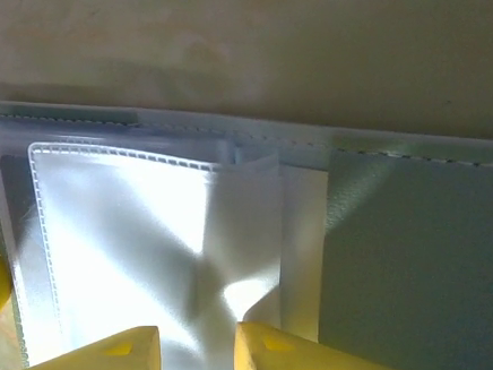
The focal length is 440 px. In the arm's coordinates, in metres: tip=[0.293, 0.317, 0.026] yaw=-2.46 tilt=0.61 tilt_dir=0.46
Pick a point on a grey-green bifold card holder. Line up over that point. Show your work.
Grey-green bifold card holder: at (392, 248)
Going straight down, the gripper lands at: (214, 328)
Gap right in the picture ~ 0.033 m
Gap up in the picture ~ 0.026 m
Picture right, in the arm's axes = (cos(yaw), sin(yaw)) = (cos(-2.46), sin(-2.46)) = (-0.777, -0.630)
Picture up, in the arm's axes = (-sin(yaw), cos(yaw)) = (0.630, -0.777)
Move = gap right * picture right + gap up * picture up = 0.033 * (-0.777, -0.630) + 0.026 * (0.630, -0.777) = (-0.009, -0.041) m
New position = tip + move = (0.293, 0.317) + (-0.009, -0.041) = (0.284, 0.276) m
Length of the move = sqrt((-0.009)**2 + (-0.041)**2) = 0.042 m
Lined up to begin with (within 0.02 m)? 0.042 >= 0.02, so no
